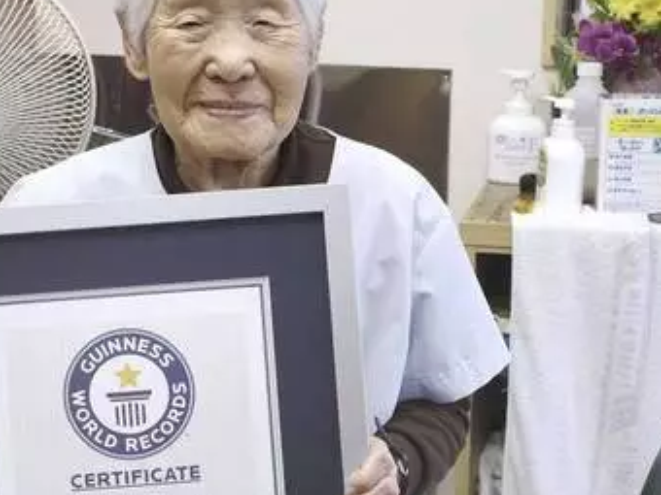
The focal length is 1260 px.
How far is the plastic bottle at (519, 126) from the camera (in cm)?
236.9
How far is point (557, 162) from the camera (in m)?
2.064
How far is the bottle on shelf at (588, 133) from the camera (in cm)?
219.5
